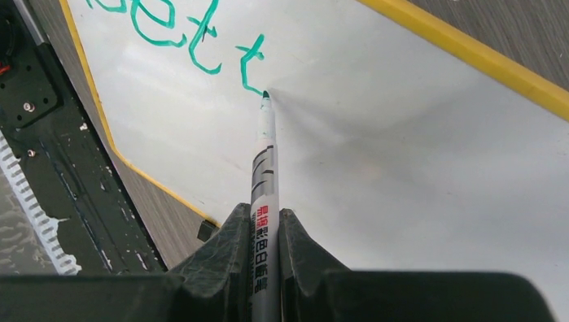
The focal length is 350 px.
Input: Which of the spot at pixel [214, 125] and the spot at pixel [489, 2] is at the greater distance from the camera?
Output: the spot at pixel [489, 2]
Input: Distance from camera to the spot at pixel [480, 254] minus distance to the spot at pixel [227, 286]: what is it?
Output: 10.7 cm behind.
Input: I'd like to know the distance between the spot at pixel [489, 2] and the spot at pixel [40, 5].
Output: About 45.5 cm.
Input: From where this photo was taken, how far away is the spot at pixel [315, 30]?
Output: 13.6 cm.
